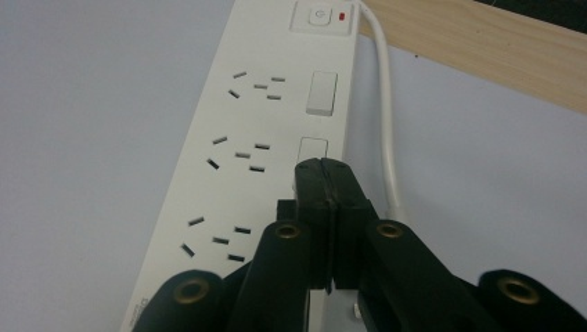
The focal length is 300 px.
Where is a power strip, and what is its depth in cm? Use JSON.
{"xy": [270, 121], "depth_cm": 16.1}
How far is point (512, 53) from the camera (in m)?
0.211
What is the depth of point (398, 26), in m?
0.228
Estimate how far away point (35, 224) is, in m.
0.171
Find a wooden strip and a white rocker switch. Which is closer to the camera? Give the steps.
Wooden strip: pixel (500, 44), depth ≈ 21.5 cm
White rocker switch: pixel (323, 89), depth ≈ 16.7 cm
Compare the depths: 16.7 < 21.5
Closer to the camera: white rocker switch
